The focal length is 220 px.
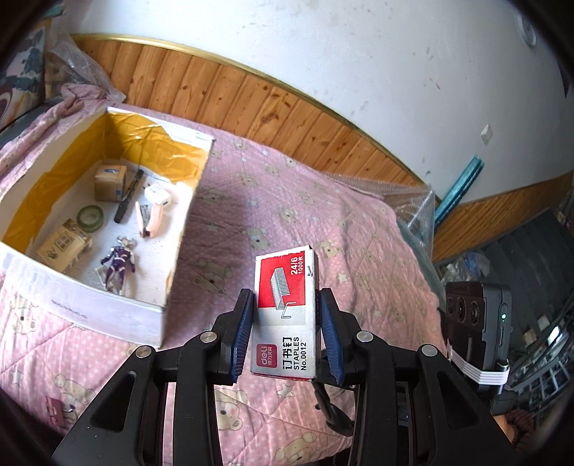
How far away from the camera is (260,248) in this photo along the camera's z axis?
0.395 meters

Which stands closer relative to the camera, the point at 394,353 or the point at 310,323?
the point at 394,353

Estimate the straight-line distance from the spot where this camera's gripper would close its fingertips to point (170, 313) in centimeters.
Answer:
18.6

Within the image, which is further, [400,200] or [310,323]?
[400,200]

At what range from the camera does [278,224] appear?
46.9cm

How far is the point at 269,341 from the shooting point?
4.07 inches

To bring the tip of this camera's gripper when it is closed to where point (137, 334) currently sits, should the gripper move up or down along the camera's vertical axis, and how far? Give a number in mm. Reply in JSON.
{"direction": "down", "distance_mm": 55}

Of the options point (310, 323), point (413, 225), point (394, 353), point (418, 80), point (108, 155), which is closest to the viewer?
point (394, 353)

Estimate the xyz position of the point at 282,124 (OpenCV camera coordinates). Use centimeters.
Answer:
(-0.7, -37.4, 66.9)

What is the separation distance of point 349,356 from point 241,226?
0.361m

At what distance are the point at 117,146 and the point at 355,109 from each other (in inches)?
28.11

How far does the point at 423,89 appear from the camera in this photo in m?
0.576

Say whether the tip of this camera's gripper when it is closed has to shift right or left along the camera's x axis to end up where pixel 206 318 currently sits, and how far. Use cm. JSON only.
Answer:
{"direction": "left", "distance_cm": 10.0}

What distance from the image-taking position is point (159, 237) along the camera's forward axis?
29.7 cm

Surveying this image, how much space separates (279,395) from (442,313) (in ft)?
2.201

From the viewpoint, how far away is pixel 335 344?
0.078 m

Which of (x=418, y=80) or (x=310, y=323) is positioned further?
(x=418, y=80)

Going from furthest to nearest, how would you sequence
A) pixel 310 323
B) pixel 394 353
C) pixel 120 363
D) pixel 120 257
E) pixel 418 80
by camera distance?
pixel 418 80 → pixel 120 257 → pixel 120 363 → pixel 310 323 → pixel 394 353

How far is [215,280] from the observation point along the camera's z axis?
0.306 metres

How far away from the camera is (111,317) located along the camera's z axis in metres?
0.130

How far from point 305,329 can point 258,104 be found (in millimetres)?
694

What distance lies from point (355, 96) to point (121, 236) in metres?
0.764

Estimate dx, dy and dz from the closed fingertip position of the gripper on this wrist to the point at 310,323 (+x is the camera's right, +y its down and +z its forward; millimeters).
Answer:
(13, 6, -31)

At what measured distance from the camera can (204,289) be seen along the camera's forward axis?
286 millimetres

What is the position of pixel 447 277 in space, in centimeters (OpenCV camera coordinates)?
(131.7, 32.4, 141.1)

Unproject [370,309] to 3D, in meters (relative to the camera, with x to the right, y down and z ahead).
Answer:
(0.184, 0.153, 0.430)

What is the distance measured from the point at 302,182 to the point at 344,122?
277mm
